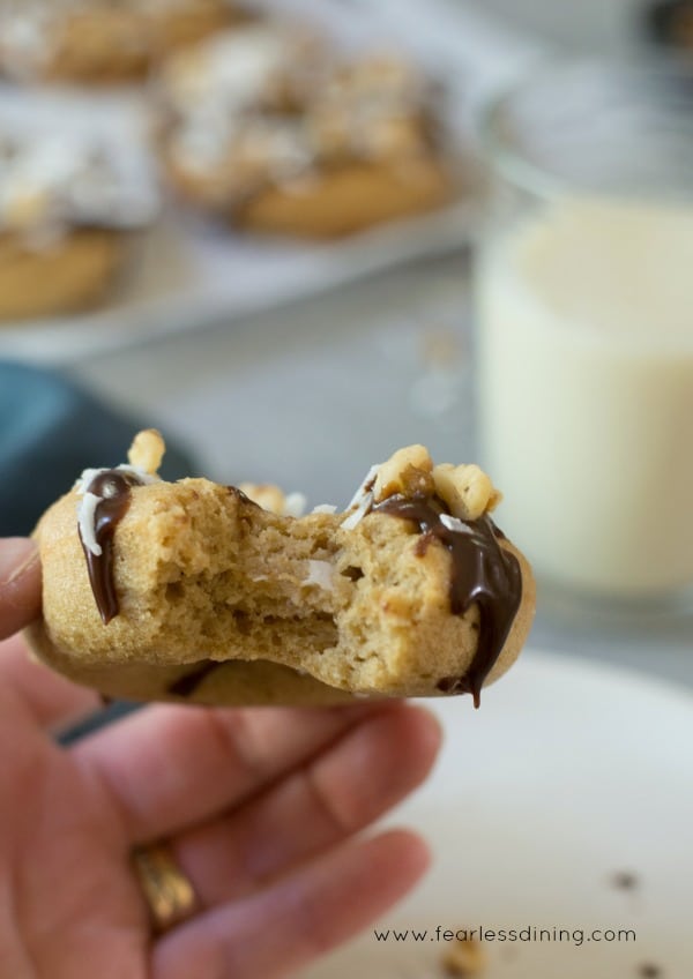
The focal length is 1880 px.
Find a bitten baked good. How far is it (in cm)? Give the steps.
Position in the image: (281, 587)
Endpoints: (45, 587), (534, 593)
Span in the image = √((534 − 45)² + (593 − 587)²) = 489 px
Actual span ≈ 7.3 cm
Distance = focal length × actual span / span in the image = 1880 × 7.3 / 489 = 28.1 cm
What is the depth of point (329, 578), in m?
0.283
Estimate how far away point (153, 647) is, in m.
0.280
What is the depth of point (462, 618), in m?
0.274
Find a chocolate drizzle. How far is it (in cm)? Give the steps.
Position in the image: (468, 578)
Endpoints: (436, 498), (479, 701)
Span in the image = √((479 − 436)² + (701 − 498)²) = 208 px
Actual span ≈ 3.1 cm
Distance = focal length × actual span / span in the image = 1880 × 3.1 / 208 = 28.0 cm
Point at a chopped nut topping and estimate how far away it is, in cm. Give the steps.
Position in the image: (466, 490)
Endpoints: (433, 470), (493, 508)
Span in the image = √((493 − 433)² + (508 − 470)²) = 71 px
Actual span ≈ 1.1 cm
Distance = focal length × actual span / span in the image = 1880 × 1.1 / 71 = 29.1 cm
